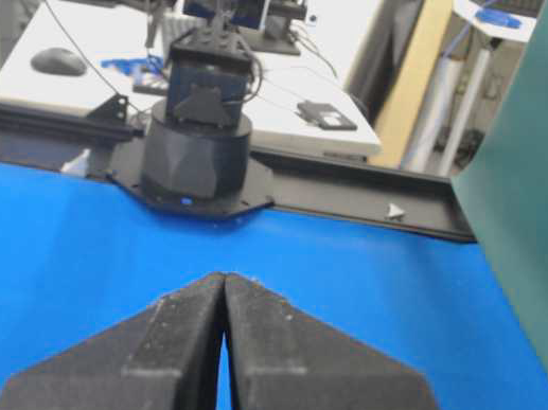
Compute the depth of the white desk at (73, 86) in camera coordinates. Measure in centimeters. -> Approximately 103.1 cm.
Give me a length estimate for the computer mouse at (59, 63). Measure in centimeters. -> I'd say 8.0 cm.
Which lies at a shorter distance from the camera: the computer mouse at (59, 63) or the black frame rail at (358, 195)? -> Closer: the black frame rail
